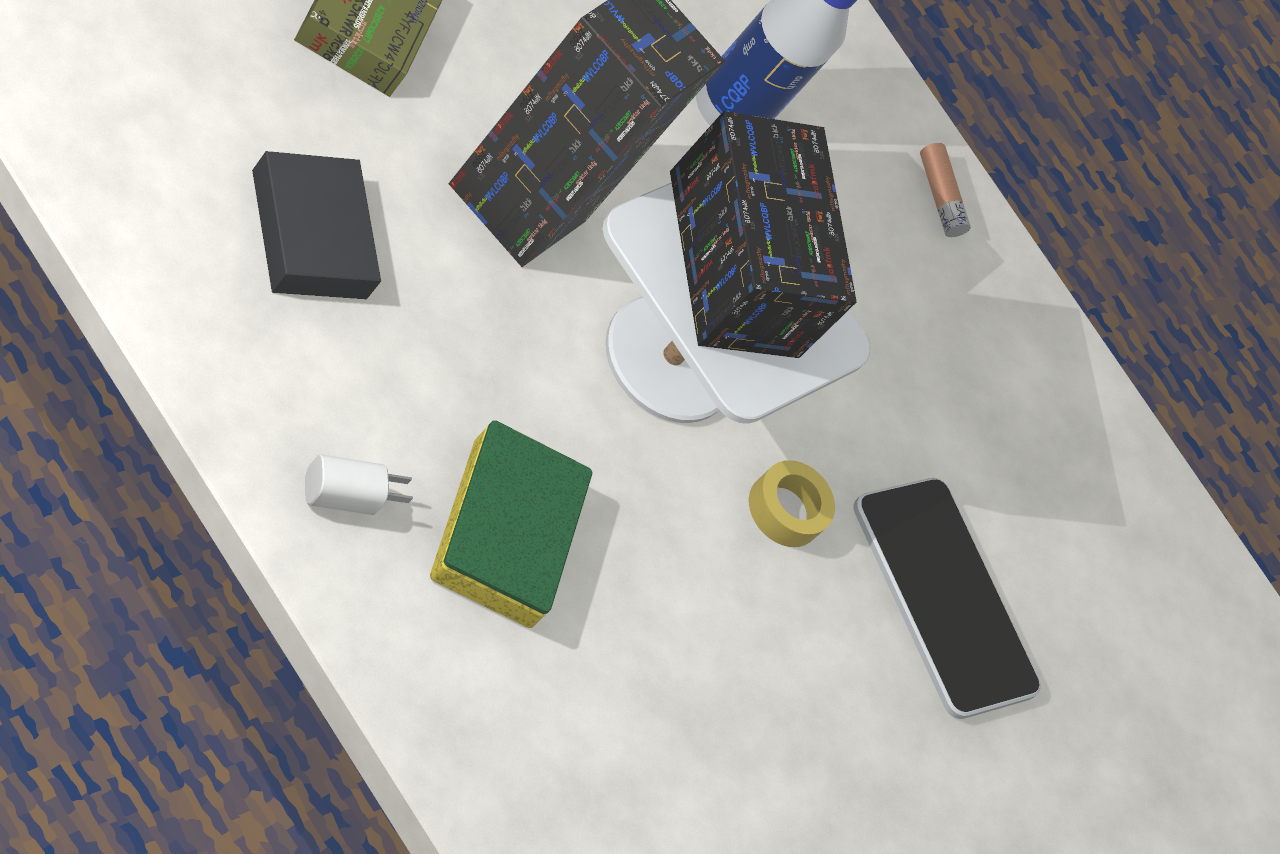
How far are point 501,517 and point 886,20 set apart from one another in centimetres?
153.3

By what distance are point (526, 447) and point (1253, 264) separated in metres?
1.639

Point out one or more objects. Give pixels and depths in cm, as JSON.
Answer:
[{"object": "battery", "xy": [945, 190], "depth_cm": 239.6}]

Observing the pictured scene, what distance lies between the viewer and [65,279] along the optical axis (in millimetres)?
2068

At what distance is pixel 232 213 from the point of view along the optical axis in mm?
2131

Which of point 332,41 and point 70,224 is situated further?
point 332,41

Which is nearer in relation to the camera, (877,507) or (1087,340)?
(877,507)

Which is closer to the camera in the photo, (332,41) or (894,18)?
(332,41)

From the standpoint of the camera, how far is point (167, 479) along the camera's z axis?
2869 millimetres

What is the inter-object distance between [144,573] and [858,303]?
2.480ft

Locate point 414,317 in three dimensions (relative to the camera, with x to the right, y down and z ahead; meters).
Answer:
(-0.139, -0.067, 2.158)

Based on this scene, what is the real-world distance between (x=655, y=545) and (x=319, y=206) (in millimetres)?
293

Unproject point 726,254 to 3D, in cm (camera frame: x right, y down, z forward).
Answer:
(5.2, -10.3, 209.8)

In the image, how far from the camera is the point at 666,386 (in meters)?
2.214

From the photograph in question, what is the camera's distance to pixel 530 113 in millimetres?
2138

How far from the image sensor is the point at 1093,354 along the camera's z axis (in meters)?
2.411

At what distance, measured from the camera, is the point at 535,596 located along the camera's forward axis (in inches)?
81.42

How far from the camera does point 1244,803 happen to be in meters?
2.284
